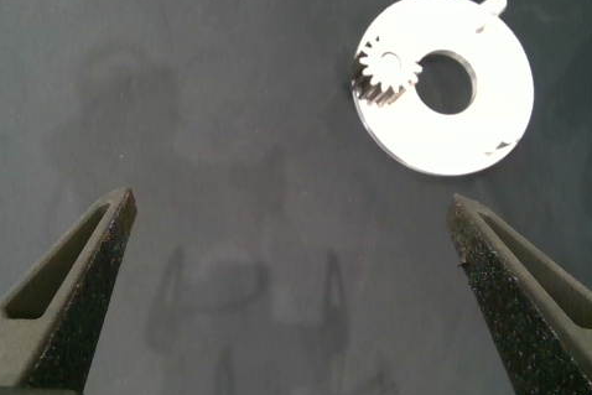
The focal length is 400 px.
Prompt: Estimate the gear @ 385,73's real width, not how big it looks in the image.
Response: Approximately 3.9 centimetres.

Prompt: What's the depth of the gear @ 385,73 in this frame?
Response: Roughly 26.4 centimetres from the viewpoint.

